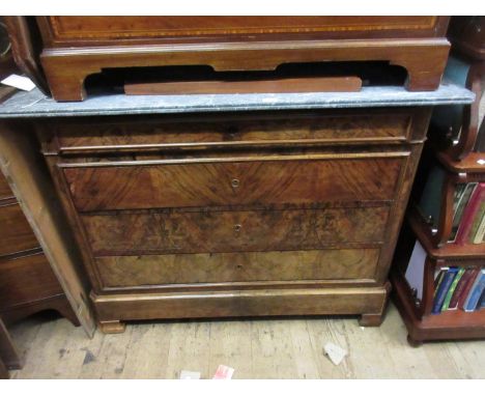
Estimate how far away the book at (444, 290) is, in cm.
117.6
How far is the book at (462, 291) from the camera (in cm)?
118.2
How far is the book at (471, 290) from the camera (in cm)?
118.6
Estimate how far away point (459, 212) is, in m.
1.048
